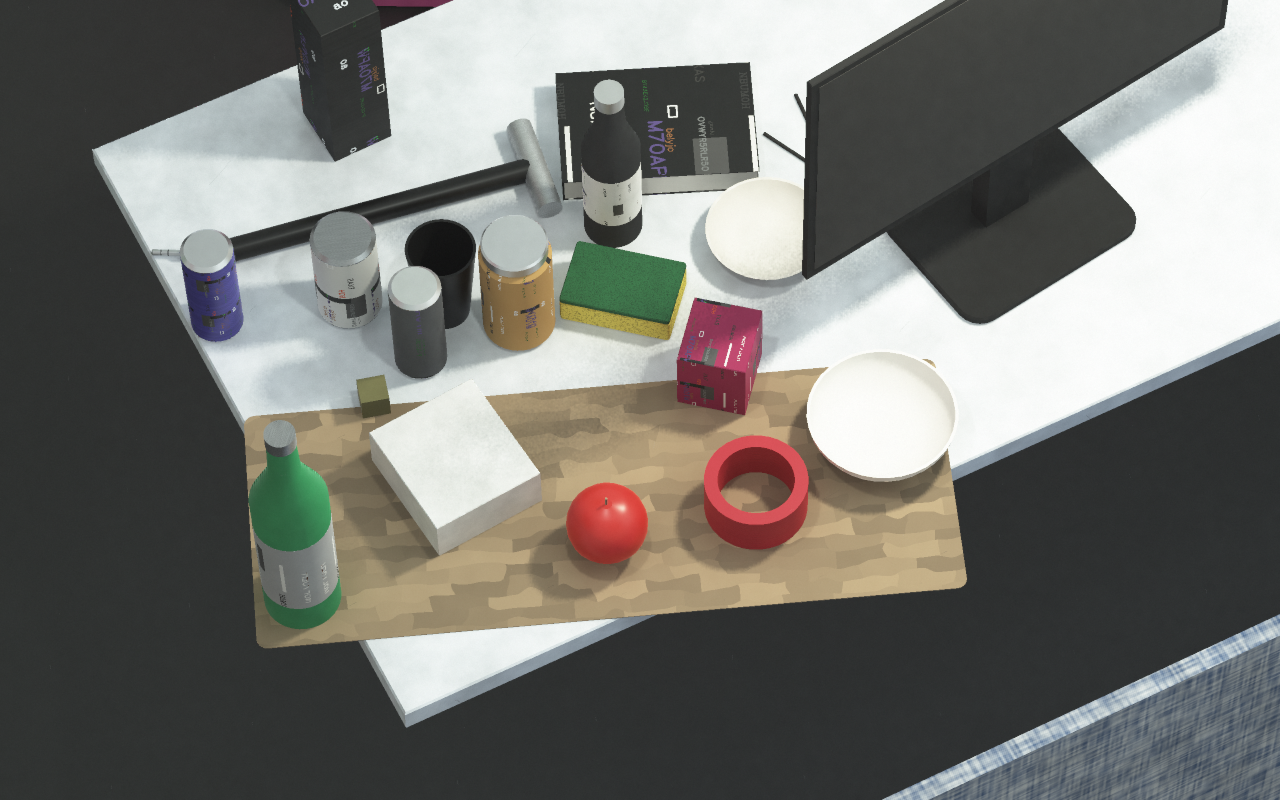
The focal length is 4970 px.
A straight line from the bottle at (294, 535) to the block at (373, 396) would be 1.0 ft long.
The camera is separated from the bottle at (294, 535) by 15.4 ft.
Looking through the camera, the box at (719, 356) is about 16.1 ft away.
